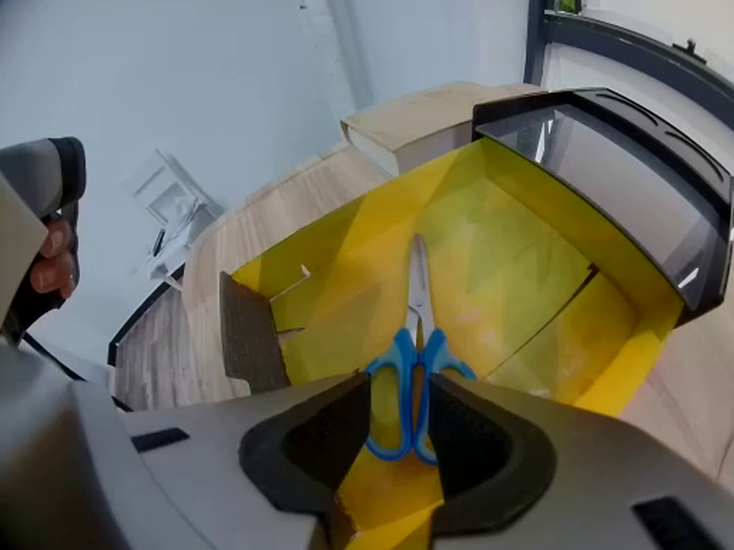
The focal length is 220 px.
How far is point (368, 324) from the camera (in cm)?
15.1
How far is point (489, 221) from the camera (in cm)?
17.5
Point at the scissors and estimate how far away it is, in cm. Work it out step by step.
Pixel: (404, 355)
Opposite edges: (392, 344), (474, 373)
Apparent span = √((474 − 392)² + (373 − 344)²) = 87 px
Real span ≈ 5.2 cm
Depth = focal length × real span / apparent span = 220 × 5.2 / 87 = 13.1 cm
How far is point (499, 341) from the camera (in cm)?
12.8
